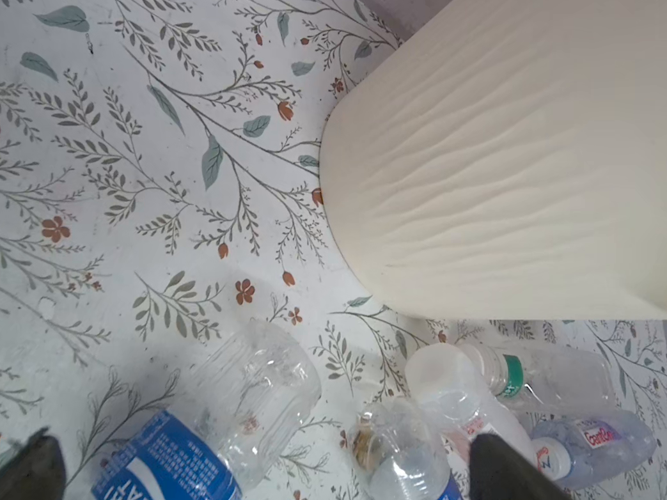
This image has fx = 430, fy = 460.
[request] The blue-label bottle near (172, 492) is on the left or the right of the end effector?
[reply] Left
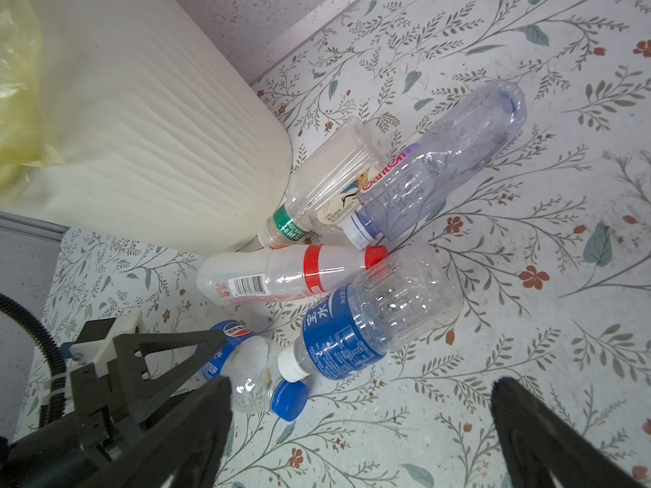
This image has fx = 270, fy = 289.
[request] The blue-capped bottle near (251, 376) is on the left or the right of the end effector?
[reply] Left
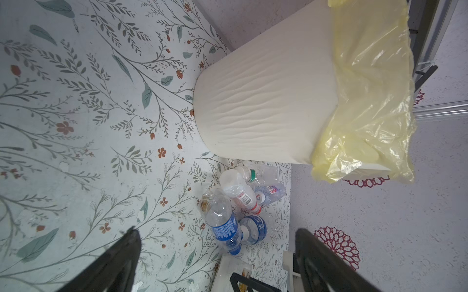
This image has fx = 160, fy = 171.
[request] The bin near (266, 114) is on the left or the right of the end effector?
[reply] Right
